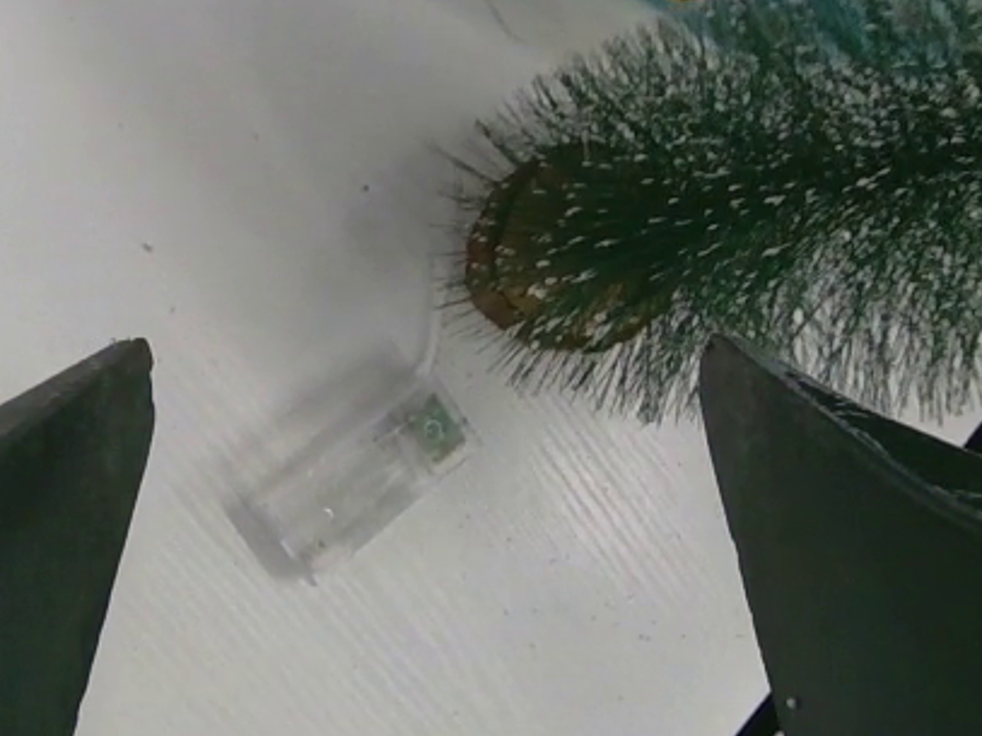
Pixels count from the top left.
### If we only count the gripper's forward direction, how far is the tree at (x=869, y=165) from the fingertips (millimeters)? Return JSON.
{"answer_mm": 66}

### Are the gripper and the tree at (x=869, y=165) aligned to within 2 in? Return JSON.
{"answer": false}

